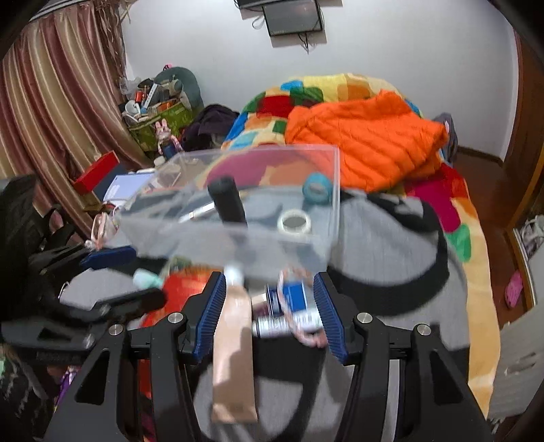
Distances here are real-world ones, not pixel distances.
Distance (the spot at pixel [181, 169], the spot at pixel [337, 52]):
62.3 inches
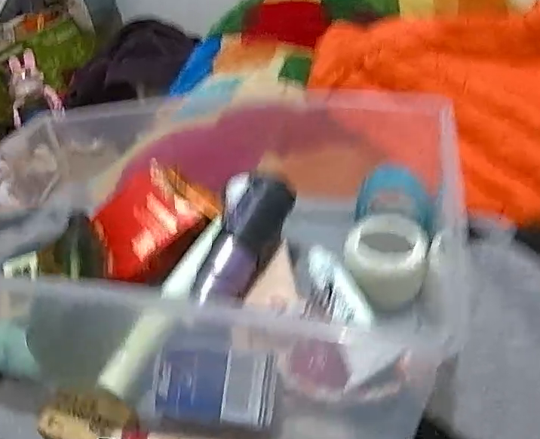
Distance (the spot at pixel [222, 306], the spot at pixel [256, 124]):
6.2 inches
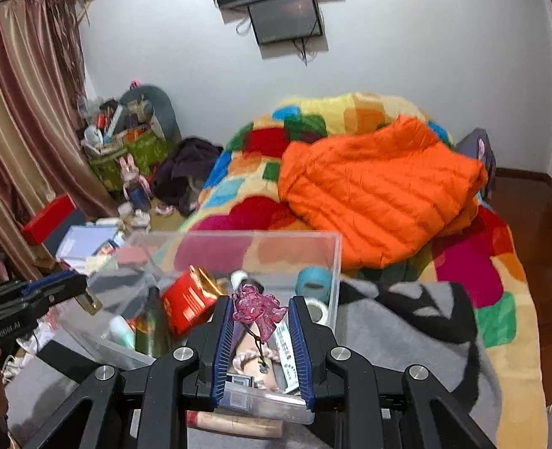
Distance (the spot at pixel [310, 49], the spot at pixel [314, 124]):
35.9 inches
